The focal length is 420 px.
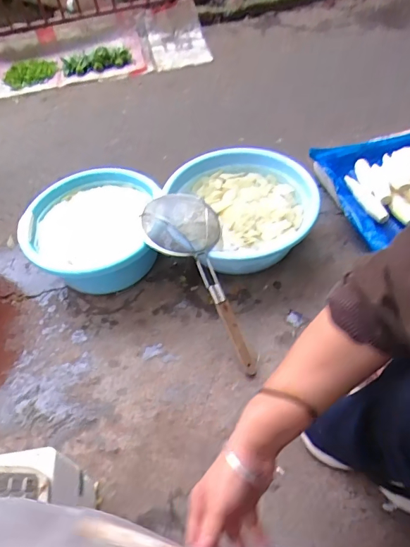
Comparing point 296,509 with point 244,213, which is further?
point 244,213

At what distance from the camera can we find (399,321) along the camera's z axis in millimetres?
347

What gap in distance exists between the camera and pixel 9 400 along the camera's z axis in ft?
2.986

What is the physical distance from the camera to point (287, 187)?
1139 mm

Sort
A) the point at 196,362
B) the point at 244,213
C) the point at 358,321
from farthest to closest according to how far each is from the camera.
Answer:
the point at 244,213 → the point at 196,362 → the point at 358,321

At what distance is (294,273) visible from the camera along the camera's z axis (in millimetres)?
1072

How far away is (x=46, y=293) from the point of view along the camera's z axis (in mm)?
1081

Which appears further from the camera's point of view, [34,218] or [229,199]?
[229,199]

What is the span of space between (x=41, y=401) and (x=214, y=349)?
39.4cm

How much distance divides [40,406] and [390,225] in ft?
3.123

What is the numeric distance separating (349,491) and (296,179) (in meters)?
0.762

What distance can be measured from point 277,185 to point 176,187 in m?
0.277

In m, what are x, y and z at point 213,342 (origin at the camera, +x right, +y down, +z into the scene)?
(0.021, 0.162, 0.977)

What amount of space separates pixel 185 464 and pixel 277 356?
30.0 cm

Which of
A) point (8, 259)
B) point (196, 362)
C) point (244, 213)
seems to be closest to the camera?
point (196, 362)

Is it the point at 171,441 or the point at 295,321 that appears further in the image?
the point at 295,321

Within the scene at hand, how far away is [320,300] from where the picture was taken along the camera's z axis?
1.018 metres

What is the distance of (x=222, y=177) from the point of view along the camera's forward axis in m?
1.165

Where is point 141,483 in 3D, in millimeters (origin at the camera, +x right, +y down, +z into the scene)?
(-118, 393, 787)

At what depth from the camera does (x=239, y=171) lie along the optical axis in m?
1.197

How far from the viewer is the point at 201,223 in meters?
1.070

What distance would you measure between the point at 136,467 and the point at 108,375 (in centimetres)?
20.5

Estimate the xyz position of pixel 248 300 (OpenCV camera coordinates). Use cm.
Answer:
(10.5, 6.6, 101.3)
